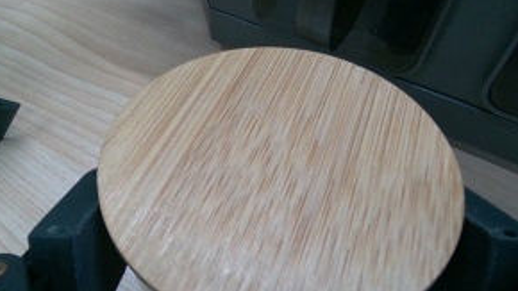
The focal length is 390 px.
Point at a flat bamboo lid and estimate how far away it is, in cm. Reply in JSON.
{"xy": [281, 186], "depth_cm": 6.1}
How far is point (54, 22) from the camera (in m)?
0.25
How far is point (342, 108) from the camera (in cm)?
7.2
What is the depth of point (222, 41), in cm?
21.7
